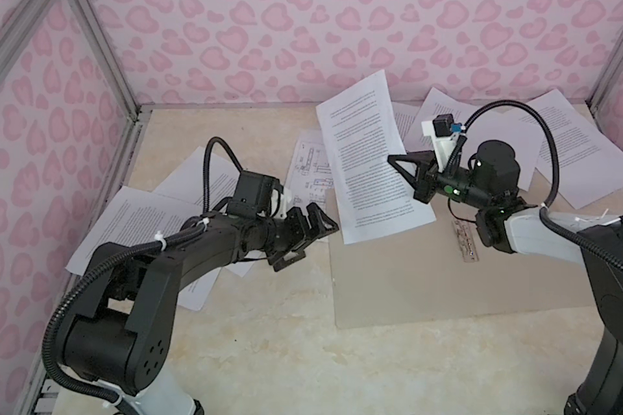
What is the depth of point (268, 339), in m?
0.867
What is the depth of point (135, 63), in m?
1.168
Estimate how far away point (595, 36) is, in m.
1.119
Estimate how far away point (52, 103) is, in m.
0.954
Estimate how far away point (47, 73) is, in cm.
94.3
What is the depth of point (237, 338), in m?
0.868
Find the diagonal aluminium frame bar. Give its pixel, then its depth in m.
(32, 0), 0.860 m
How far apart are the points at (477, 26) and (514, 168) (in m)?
0.481
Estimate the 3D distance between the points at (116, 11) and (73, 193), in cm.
40.5
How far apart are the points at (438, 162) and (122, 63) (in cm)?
80.8
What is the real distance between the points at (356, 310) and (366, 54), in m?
0.585
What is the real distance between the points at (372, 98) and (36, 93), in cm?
62.9
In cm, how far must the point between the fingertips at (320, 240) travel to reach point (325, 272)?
6.9
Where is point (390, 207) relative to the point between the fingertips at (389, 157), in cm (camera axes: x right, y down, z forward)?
0.5, 9.3, 1.6
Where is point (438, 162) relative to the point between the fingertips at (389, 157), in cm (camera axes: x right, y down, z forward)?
7.4, 0.6, -7.8
